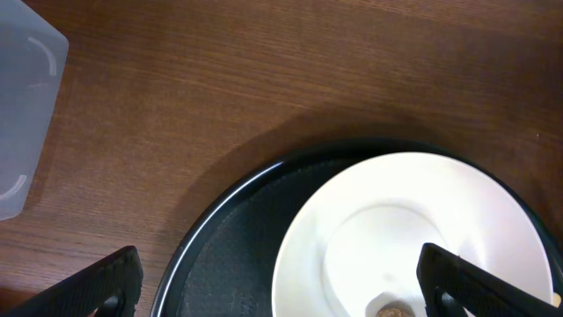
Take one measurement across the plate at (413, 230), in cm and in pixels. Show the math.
Physical size: about 18.6 cm
Edge pixels: (285, 234), (538, 234)
Size in pixels = 538 - 285 = 253 px
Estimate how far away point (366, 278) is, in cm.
25.0
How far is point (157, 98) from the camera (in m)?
0.257
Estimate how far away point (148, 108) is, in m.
0.256
